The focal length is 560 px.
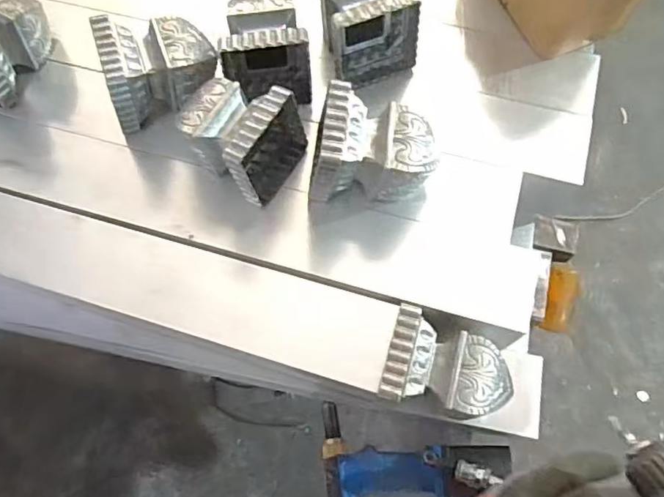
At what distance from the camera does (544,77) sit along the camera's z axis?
2.445 ft

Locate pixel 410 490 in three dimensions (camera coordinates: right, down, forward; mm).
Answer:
(99, 307, 732)

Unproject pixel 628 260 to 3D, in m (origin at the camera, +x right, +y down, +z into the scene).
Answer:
(0.747, 0.030, 1.472)

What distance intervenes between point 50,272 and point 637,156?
1552 millimetres

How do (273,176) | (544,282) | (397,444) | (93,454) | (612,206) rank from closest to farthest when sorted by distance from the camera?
1. (273,176)
2. (397,444)
3. (544,282)
4. (93,454)
5. (612,206)

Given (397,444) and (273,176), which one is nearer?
(273,176)

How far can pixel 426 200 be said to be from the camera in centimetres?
72.5

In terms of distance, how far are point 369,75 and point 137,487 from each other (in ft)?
3.55

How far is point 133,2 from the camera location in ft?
2.68

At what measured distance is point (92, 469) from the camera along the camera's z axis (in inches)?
51.41

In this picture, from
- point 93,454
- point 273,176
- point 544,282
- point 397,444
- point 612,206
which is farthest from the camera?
point 612,206

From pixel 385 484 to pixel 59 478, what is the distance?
917 millimetres

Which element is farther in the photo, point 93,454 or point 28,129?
point 93,454

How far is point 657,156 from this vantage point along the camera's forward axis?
1.60m

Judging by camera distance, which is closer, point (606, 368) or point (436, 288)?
point (436, 288)

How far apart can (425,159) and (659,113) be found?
1296 millimetres

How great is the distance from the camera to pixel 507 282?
0.72 metres

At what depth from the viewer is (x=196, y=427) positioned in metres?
1.35

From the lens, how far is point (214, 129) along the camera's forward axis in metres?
0.63

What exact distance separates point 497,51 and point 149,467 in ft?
3.77

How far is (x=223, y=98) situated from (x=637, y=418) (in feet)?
4.01

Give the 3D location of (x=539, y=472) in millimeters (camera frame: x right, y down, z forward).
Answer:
(138, 149, 389)

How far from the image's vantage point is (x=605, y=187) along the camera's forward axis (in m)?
1.62
